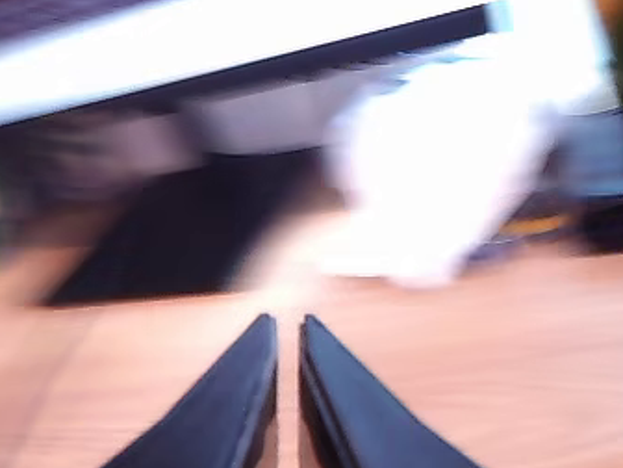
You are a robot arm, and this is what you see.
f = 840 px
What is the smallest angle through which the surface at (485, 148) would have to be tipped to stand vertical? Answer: 55 deg
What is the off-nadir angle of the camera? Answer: 63 deg
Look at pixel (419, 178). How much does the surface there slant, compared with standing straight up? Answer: 46 deg
